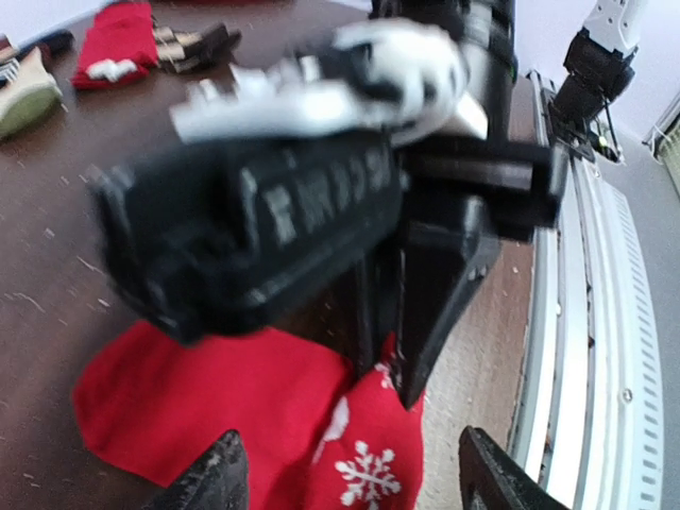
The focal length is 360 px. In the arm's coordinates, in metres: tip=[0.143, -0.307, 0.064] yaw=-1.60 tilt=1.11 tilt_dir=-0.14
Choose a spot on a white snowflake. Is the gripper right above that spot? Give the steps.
White snowflake: at (369, 477)
Where the gripper would land: (341, 456)
Error right in the picture ~ 0.009 m
Error up in the picture ~ -0.008 m
Picture right, in the arm's axes = (cos(yaw), sin(yaw)) = (cos(-1.60), sin(-1.60)) = (-0.029, -1.000)
Picture up, in the arm's axes = (-sin(yaw), cos(yaw)) = (1.000, -0.029)
Move = error right * picture right + error up * picture up = 0.009 * (-0.029, -1.000) + (-0.008) * (1.000, -0.029) = (-0.008, -0.009) m
Target = tip + move = (0.143, -0.307) + (-0.008, -0.009) = (0.135, -0.316) m
Distance to move = sqrt((-0.008)**2 + (-0.009)**2) = 0.012 m
Lined up (within 0.02 m)? 0.012 < 0.02, so yes
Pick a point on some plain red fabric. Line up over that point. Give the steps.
Plain red fabric: at (119, 36)
Where the gripper would land: (341, 456)
Error right in the picture ~ -0.255 m
Error up in the picture ~ 0.347 m
Picture right, in the arm's axes = (cos(yaw), sin(yaw)) = (cos(-1.60), sin(-1.60)) = (-0.029, -1.000)
Picture up, in the arm's axes = (-sin(yaw), cos(yaw)) = (1.000, -0.029)
Move = error right * picture right + error up * picture up = -0.255 * (-0.029, -1.000) + 0.347 * (1.000, -0.029) = (0.354, 0.245) m
Target = tip + move = (0.143, -0.307) + (0.354, 0.245) = (0.497, -0.062) m
Distance to move = sqrt(0.354**2 + 0.245**2) = 0.431 m
Lined up already (within 0.02 m)? 0.431 >= 0.02, so no
